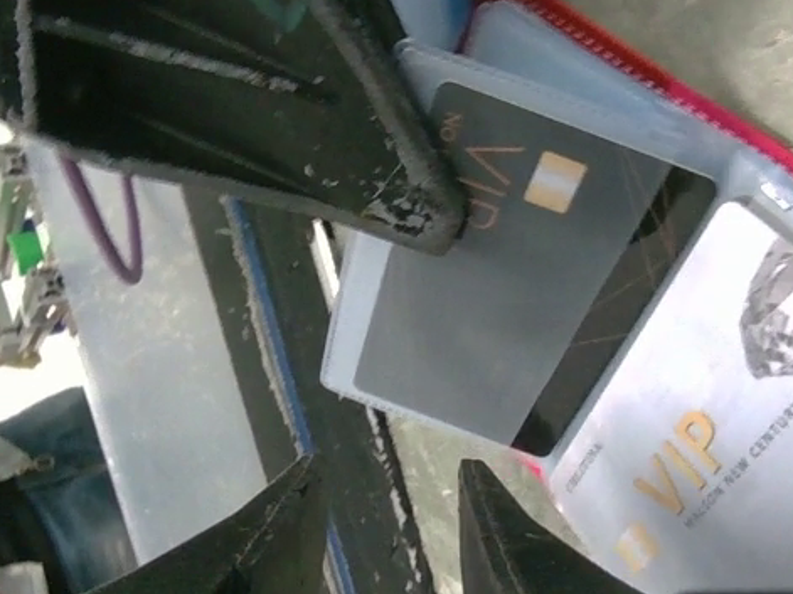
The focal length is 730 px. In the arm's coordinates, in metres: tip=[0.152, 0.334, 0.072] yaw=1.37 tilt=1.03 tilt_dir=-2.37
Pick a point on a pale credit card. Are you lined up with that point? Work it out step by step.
Pale credit card: at (778, 418)
Spot straight below the gripper: (555, 417)
Gap right in the image ≈ 0.052 m
Gap up in the image ≈ 0.019 m
Image right, in the arm's axes = (cos(yaw), sin(yaw)) = (cos(1.37), sin(1.37)) = (0.199, 0.980)
Image up, in the arm's axes = (-sin(yaw), cos(yaw)) = (-0.980, 0.199)
Move = gap right × image right + gap up × image up = 0.052 × (0.199, 0.980) + 0.019 × (-0.980, 0.199) = (-0.008, 0.055) m
New position = tip + move = (0.152, 0.334) + (-0.008, 0.055) = (0.144, 0.389) m
Distance to move = √((-0.008)² + 0.055²) = 0.056 m
Lined up (within 0.02 m)? 0.056 ≥ 0.02, so no
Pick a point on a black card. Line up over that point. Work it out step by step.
Black card: at (485, 308)
Spot straight below the gripper: (555, 417)
Gap right in the image ≈ -0.008 m
Gap up in the image ≈ 0.028 m
Image right, in the arm's axes = (cos(yaw), sin(yaw)) = (cos(1.37), sin(1.37)) = (0.199, 0.980)
Image up, in the arm's axes = (-sin(yaw), cos(yaw)) = (-0.980, 0.199)
Move = gap right × image right + gap up × image up = -0.008 × (0.199, 0.980) + 0.028 × (-0.980, 0.199) = (-0.029, -0.002) m
New position = tip + move = (0.152, 0.334) + (-0.029, -0.002) = (0.123, 0.332) m
Distance to move = √((-0.029)² + (-0.002)²) = 0.029 m
Lined up to begin with (within 0.02 m)? 0.029 ≥ 0.02, so no
